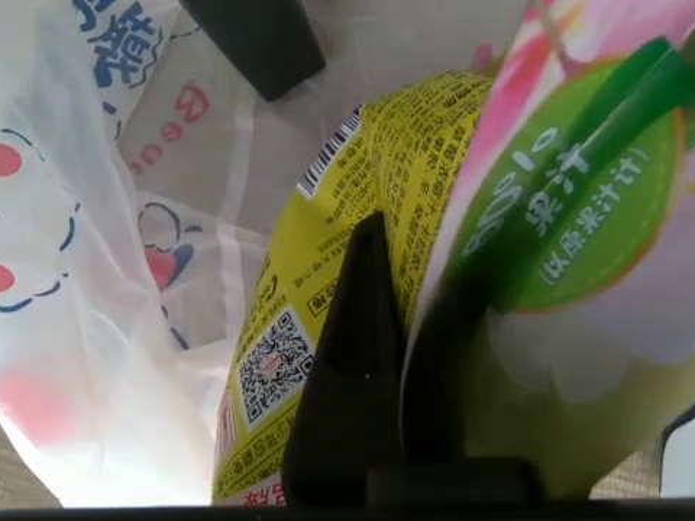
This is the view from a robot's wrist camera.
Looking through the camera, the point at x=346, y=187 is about 136 mm away.
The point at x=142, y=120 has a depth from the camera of 235 mm.
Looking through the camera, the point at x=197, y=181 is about 231 mm away.
